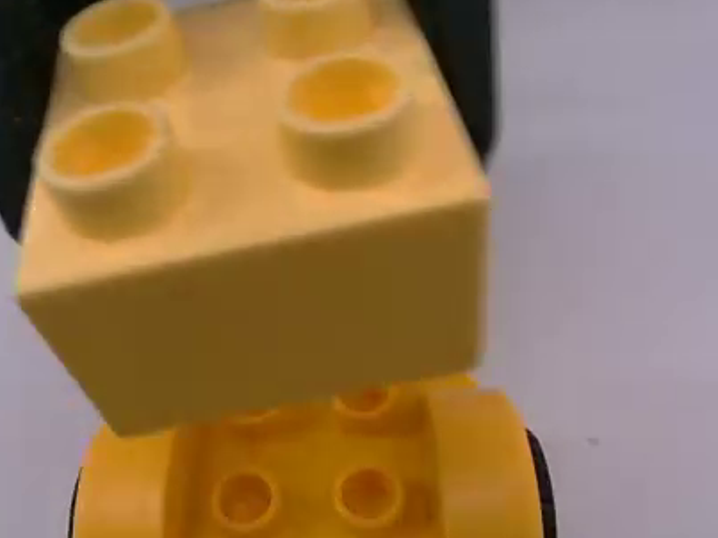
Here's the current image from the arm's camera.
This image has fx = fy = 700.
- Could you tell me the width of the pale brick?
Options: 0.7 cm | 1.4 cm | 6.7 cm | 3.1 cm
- 3.1 cm
